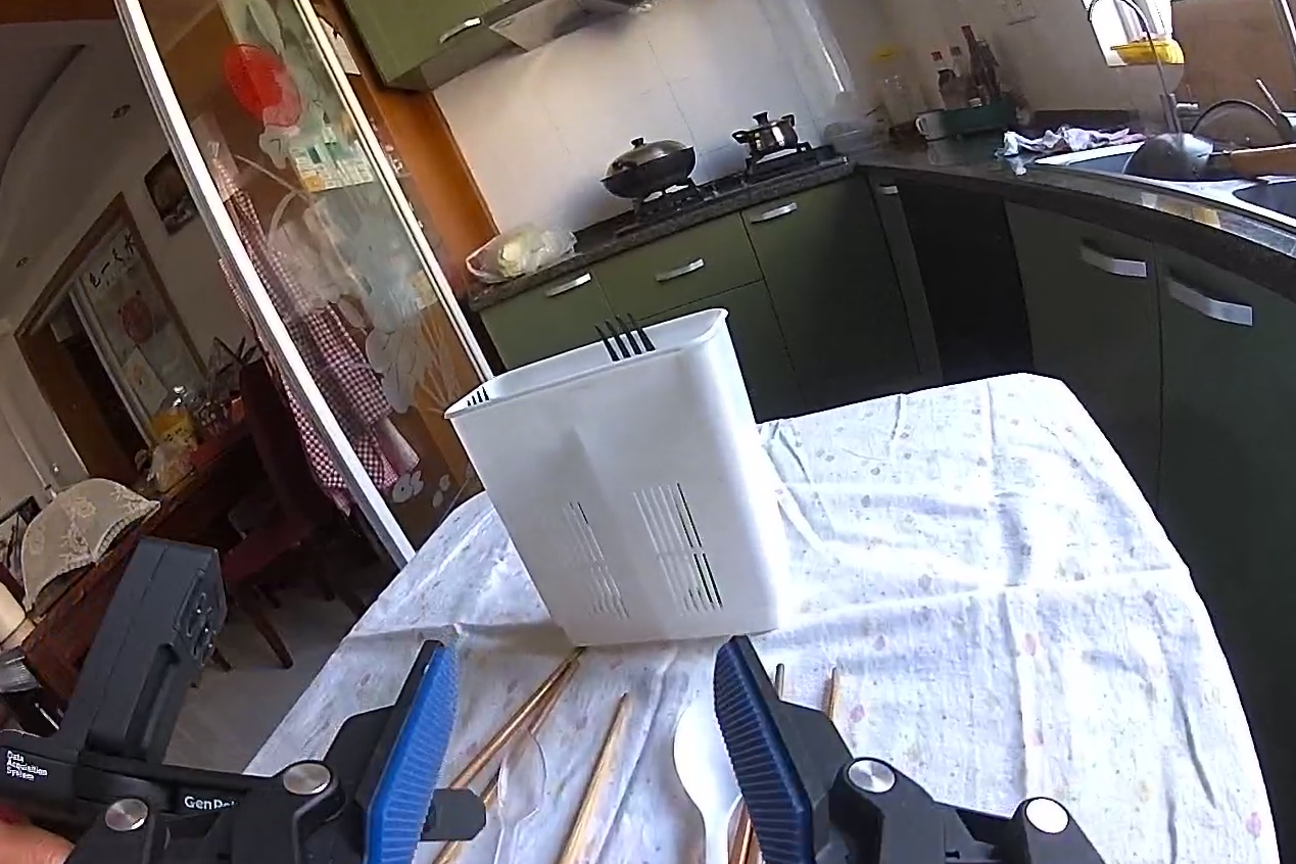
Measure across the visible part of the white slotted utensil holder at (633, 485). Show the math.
Real size ~ 16.8 cm
Edges: (581, 347), (673, 642)
Apparent size = sqrt((673 - 581)**2 + (642 - 347)**2) = 309 px
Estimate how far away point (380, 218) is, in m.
1.609
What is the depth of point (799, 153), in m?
1.739
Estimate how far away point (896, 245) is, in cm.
149.2
